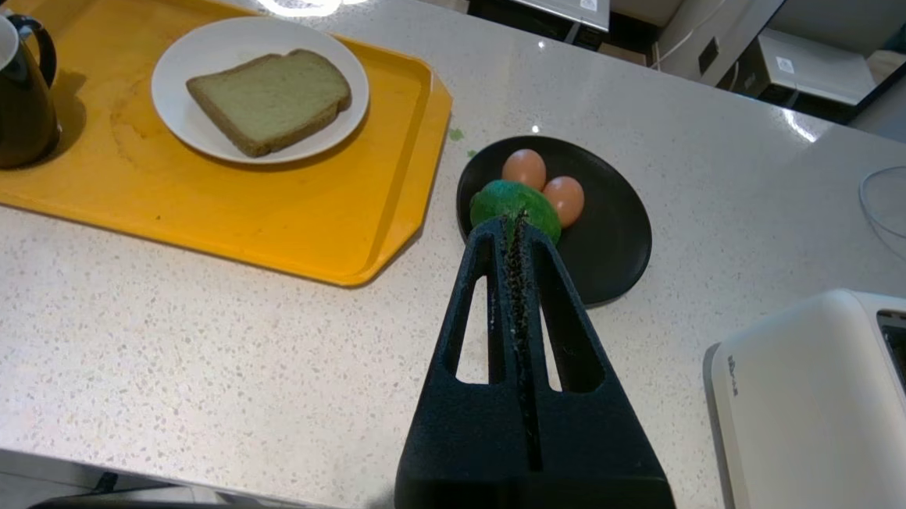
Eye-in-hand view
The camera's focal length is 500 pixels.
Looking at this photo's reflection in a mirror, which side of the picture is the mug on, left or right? right
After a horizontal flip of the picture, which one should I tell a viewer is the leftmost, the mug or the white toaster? the white toaster
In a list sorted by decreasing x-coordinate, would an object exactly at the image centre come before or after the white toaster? after
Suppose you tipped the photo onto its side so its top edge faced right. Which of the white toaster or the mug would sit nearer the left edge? the white toaster
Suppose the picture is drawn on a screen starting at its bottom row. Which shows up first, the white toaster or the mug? the white toaster
